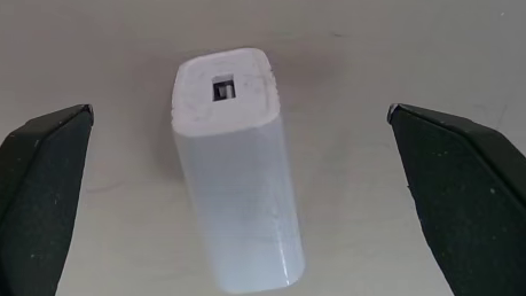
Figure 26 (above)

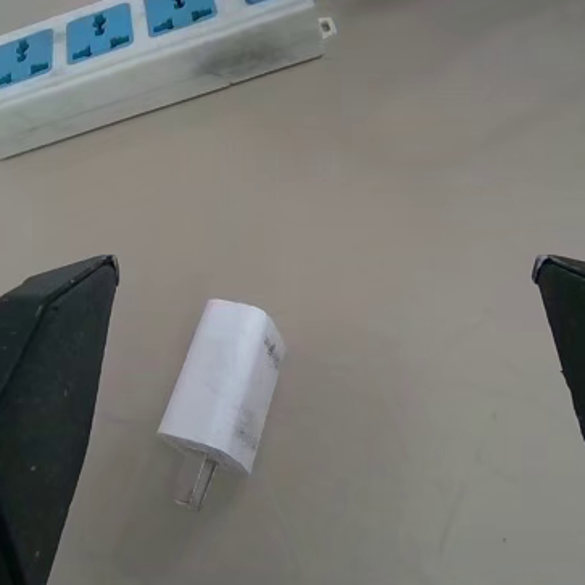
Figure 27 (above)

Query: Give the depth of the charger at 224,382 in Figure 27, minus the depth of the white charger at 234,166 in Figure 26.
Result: 93 mm.
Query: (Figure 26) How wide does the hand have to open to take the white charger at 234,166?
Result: ~22 mm.
